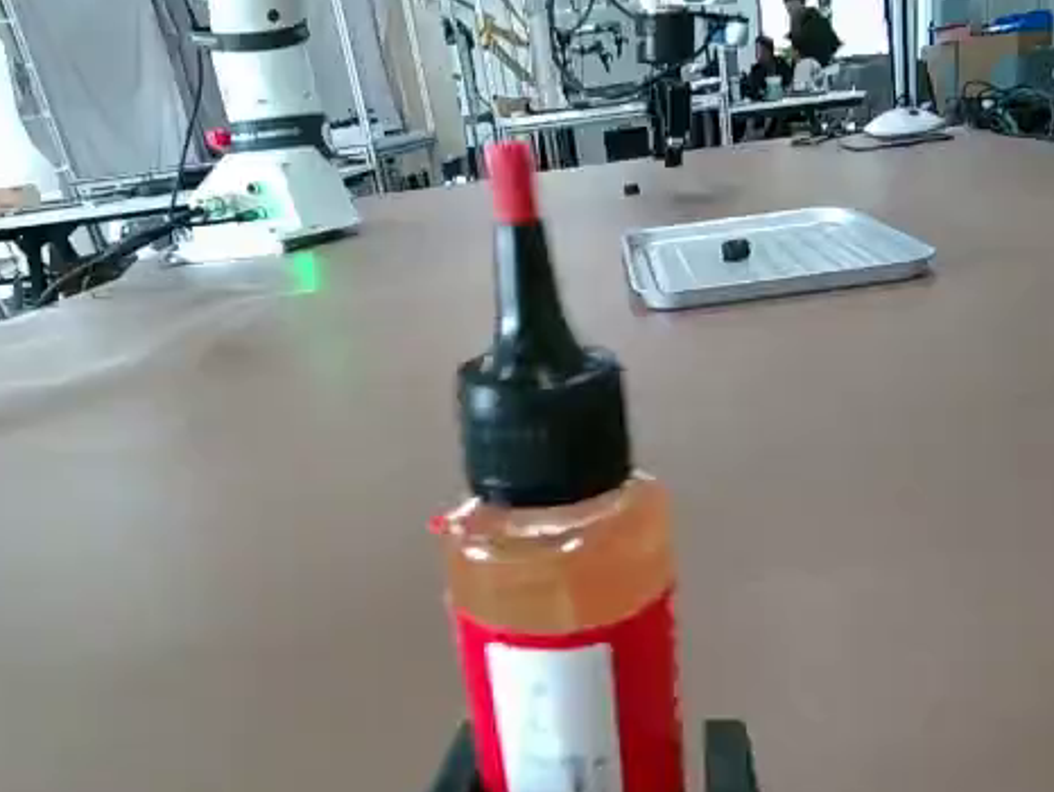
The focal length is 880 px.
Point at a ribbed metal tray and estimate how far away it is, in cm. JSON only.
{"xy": [815, 250], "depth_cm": 66.4}
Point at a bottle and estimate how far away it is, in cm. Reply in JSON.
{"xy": [557, 546], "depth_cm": 10.8}
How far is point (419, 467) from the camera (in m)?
0.365
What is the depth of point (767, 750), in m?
0.190
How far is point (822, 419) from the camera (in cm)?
36.0
